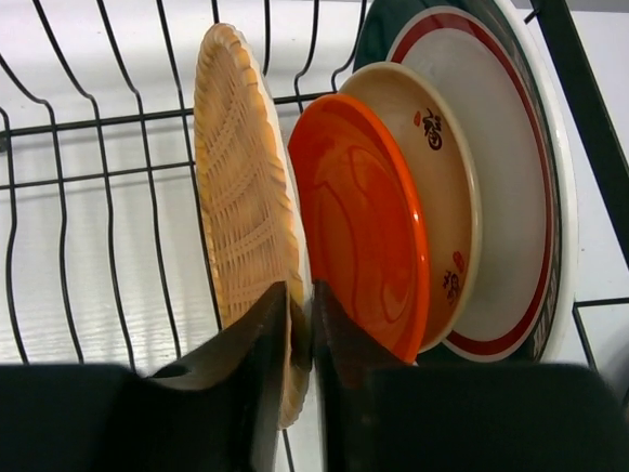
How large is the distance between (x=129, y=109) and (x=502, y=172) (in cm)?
25.5

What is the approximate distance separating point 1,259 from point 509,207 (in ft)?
0.936

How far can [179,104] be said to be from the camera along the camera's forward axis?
0.302 m

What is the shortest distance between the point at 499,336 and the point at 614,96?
322mm

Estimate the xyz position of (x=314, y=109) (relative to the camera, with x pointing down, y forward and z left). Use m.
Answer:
(-0.062, 0.211, 0.000)

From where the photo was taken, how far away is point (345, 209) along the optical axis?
208 millimetres

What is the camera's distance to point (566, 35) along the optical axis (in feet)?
0.586

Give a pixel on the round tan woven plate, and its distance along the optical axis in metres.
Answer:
(237, 158), 0.193 metres

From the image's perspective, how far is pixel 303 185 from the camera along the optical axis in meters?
0.241

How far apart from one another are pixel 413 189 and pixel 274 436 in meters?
0.094

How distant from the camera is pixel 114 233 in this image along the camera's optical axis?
0.901 feet

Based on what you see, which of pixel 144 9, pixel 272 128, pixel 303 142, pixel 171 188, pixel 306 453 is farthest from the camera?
pixel 144 9

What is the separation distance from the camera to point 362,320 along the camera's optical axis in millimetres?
203

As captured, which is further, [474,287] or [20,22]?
[20,22]

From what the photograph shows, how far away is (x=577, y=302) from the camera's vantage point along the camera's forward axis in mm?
313

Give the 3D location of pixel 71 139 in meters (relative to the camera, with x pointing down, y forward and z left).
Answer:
(-0.065, 0.285, 0.163)

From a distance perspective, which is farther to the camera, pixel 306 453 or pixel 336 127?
pixel 306 453

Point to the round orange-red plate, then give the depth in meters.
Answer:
(362, 228), 0.197 meters

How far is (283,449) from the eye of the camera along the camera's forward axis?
259mm
